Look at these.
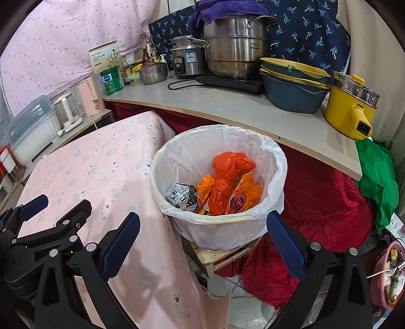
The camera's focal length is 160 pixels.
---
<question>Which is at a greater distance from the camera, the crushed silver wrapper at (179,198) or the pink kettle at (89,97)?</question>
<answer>The pink kettle</answer>
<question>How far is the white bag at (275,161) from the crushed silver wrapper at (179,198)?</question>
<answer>19.1 centimeters</answer>
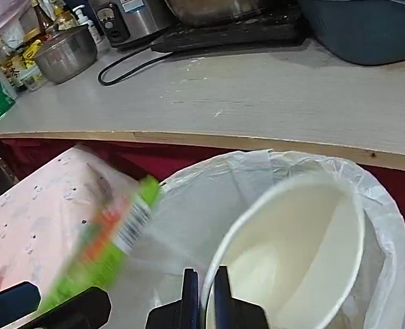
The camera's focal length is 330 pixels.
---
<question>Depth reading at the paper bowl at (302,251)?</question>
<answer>15.8 centimeters</answer>
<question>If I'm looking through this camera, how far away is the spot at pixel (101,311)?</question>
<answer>13.4 centimeters</answer>
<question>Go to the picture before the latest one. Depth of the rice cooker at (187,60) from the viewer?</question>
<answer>65.8 centimeters</answer>
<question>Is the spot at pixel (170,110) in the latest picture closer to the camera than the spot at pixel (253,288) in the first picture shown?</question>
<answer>Yes</answer>
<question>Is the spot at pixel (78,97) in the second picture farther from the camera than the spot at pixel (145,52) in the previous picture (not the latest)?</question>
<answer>No</answer>
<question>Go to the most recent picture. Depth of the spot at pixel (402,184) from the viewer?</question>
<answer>24.3 centimeters</answer>
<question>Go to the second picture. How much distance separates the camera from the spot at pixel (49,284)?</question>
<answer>28.6 centimeters</answer>
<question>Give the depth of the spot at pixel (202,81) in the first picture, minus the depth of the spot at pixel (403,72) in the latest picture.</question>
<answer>25.4 centimeters</answer>
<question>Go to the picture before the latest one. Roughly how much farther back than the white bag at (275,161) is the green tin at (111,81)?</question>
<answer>51.5 centimeters</answer>
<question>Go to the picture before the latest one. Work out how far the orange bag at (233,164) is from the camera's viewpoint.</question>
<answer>35.0 centimeters</answer>
